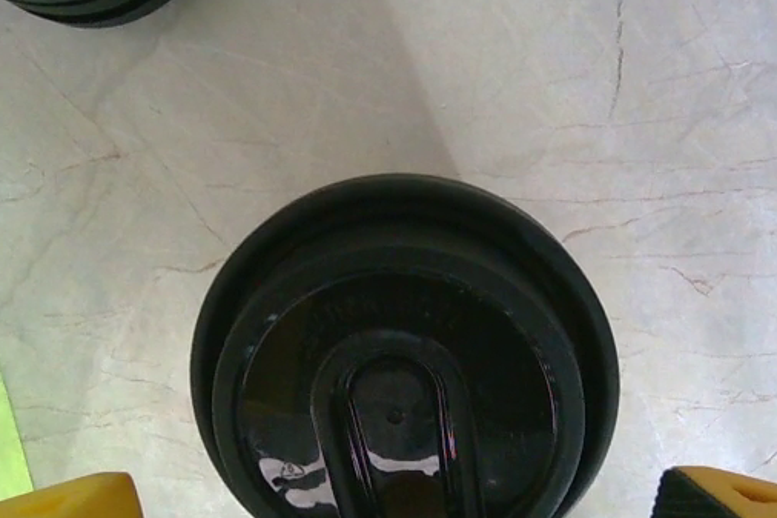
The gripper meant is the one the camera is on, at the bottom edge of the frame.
Estimate the distance between the fingertips and the black lid at (404, 365). Reply in plain English. Answer: About 1.2 inches straight-line.
